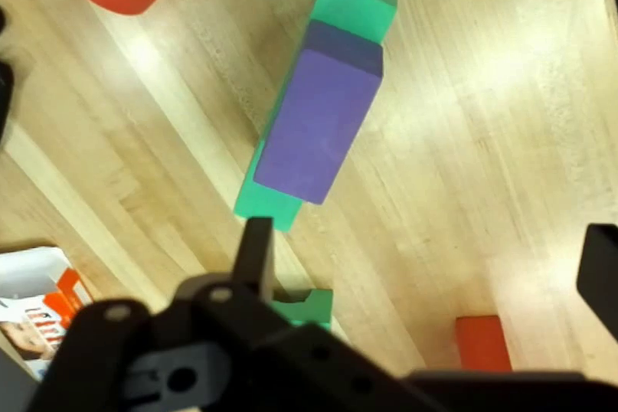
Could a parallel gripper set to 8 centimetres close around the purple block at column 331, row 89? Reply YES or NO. YES
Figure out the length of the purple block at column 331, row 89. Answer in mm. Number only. 83
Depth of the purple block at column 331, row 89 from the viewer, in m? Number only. 0.247
